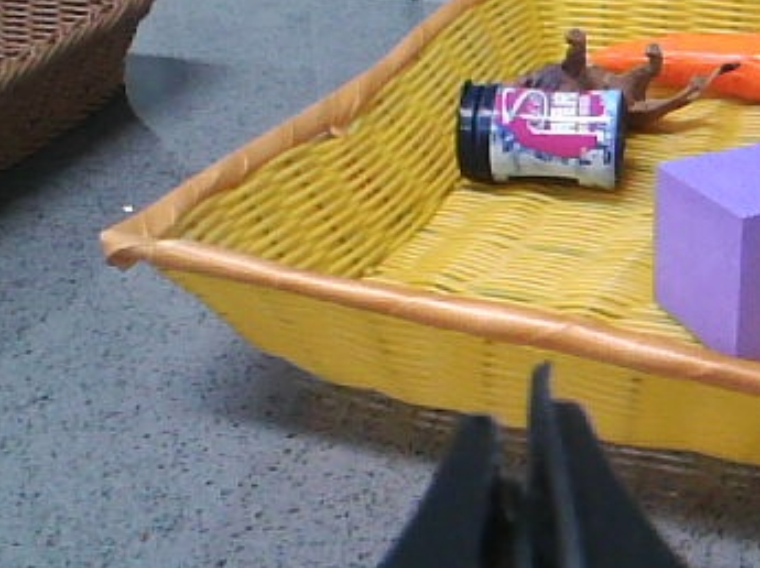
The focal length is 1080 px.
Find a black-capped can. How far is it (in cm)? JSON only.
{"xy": [520, 133], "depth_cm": 50.9}
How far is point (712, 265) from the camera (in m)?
0.390
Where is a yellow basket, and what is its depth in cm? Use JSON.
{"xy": [316, 212], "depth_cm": 44.7}
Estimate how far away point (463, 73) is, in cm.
57.4
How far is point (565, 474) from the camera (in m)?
0.096
